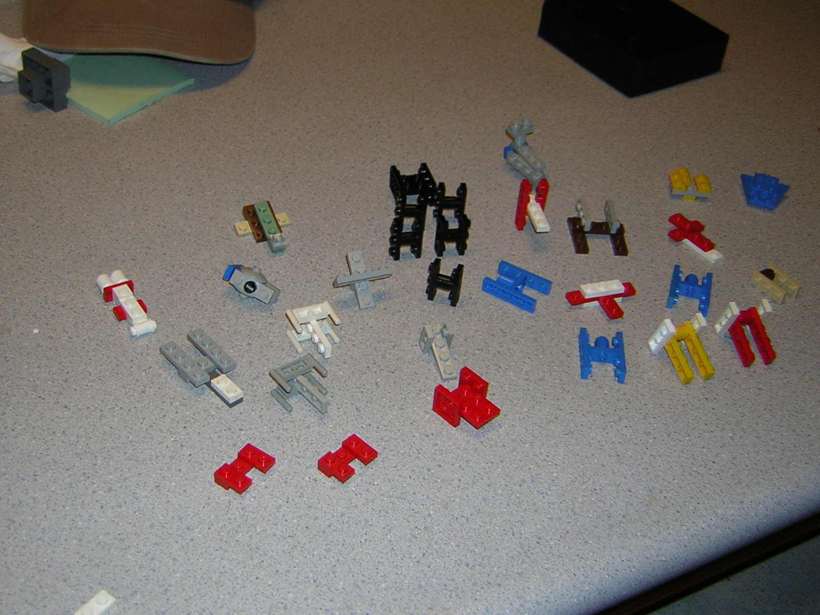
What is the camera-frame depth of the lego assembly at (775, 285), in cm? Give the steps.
Opposite edges: (758, 271), (794, 297)
Physical span across the line of sight ≈ 2.6 cm
Apparent span = sqrt((794 - 758)^2 + (297 - 271)^2) = 44 px
Focal length ≈ 1110 px
Distance from the camera = focal length * physical span / apparent span = 1110 * 2.6 / 44 = 65.6 cm
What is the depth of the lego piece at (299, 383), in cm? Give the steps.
Opposite edges: (269, 371), (327, 411)
Physical span across the line of sight ≈ 3.5 cm
Apparent span = sqrt((327 - 269)^2 + (411 - 371)^2) = 70 px
Distance from the camera = focal length * physical span / apparent span = 1110 * 3.5 / 70 = 55.5 cm
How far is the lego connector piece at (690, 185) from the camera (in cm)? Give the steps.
Opposite edges: (668, 176), (711, 191)
Physical span across the line of sight ≈ 3.0 cm
Apparent span = sqrt((711 - 668)^2 + (191 - 176)^2) = 46 px
Distance from the camera = focal length * physical span / apparent span = 1110 * 3.0 / 46 = 72.4 cm
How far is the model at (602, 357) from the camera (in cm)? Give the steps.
Opposite edges: (618, 331), (619, 383)
Physical span across the line of sight ≈ 2.8 cm
Apparent span = sqrt((619 - 618)^2 + (383 - 331)^2) = 52 px
Distance from the camera = focal length * physical span / apparent span = 1110 * 2.8 / 52 = 59.8 cm
